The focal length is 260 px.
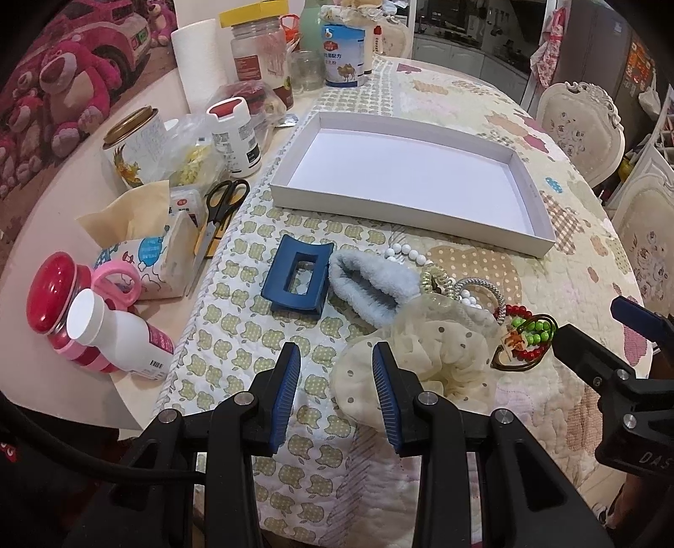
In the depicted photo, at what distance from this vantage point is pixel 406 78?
0.556 meters

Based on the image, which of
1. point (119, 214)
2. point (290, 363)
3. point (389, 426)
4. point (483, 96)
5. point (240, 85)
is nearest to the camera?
point (389, 426)

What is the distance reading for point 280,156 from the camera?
34.3 centimetres

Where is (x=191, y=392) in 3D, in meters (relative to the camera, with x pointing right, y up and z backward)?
(-0.127, -0.095, -0.186)

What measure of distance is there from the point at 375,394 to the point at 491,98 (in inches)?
33.96

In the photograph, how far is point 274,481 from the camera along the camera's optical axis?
15.2cm

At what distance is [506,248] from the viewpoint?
252 millimetres

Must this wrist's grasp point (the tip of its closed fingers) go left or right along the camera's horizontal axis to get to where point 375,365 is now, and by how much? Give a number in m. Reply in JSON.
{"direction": "right", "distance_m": 0.018}

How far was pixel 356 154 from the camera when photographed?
336 mm

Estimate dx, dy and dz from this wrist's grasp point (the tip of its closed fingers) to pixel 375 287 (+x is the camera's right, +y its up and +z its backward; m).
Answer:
(0.028, 0.032, -0.061)

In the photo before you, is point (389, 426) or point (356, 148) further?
point (356, 148)

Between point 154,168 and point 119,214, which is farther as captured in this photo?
point 154,168

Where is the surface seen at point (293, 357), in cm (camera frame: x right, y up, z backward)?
(-1.9, -3.3, -11.2)

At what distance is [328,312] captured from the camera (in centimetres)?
22.4

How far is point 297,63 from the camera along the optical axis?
17.57 inches

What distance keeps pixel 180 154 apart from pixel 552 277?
0.487m

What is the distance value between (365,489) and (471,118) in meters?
0.651

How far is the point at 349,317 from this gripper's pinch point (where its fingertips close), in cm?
9.2

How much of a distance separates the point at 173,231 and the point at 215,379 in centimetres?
15.3

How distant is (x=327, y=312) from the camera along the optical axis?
22.5cm

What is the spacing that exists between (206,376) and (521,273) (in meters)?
0.338

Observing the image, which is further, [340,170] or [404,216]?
[340,170]

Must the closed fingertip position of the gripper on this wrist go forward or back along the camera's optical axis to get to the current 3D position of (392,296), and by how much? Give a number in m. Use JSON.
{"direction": "forward", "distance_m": 0.071}

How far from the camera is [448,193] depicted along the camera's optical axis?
0.294 metres

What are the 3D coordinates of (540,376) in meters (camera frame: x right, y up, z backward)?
(0.199, -0.091, -0.183)

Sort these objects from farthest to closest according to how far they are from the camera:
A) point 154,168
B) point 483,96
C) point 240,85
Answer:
point 483,96, point 240,85, point 154,168
